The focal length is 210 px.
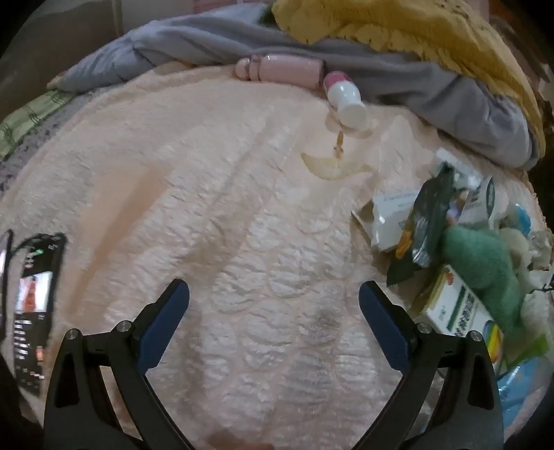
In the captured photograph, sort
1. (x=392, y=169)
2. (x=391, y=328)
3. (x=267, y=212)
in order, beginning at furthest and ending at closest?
(x=392, y=169), (x=267, y=212), (x=391, y=328)

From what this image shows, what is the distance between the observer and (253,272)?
0.400ft

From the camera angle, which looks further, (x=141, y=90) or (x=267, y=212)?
(x=141, y=90)

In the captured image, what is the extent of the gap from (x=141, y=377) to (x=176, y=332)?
5.4 centimetres

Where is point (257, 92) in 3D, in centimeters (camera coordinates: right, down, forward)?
(-2.3, -18.0, 24.6)

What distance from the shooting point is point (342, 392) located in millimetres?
84

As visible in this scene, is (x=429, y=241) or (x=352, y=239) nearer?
(x=429, y=241)

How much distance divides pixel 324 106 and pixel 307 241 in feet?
0.619

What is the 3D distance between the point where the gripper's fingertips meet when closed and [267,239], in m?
0.027

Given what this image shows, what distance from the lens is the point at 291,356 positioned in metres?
0.096

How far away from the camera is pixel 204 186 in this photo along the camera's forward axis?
147mm

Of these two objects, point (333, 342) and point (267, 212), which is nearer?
point (333, 342)

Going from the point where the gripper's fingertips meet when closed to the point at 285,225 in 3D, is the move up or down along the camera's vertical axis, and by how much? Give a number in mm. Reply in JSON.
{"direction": "up", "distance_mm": 35}

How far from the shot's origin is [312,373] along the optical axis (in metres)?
0.091

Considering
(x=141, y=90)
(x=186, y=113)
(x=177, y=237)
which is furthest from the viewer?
(x=141, y=90)

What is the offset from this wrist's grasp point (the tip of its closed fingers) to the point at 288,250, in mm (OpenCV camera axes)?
(9, -20, 1)

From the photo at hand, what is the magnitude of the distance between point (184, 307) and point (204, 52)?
49.6cm

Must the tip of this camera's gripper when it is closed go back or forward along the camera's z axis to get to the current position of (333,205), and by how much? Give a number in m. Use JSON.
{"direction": "forward", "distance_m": 0.022}

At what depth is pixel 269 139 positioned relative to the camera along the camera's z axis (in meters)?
0.183

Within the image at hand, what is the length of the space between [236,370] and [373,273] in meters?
0.102

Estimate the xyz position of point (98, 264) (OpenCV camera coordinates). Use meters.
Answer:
(-0.111, 0.024, 0.100)

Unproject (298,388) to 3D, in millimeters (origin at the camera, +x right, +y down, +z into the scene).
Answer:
(13, 83, 85)

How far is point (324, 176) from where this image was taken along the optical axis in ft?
0.549

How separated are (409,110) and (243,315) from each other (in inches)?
13.30

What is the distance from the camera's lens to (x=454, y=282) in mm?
92

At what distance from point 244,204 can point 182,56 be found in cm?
46.9

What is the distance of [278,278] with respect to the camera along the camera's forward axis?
0.398ft
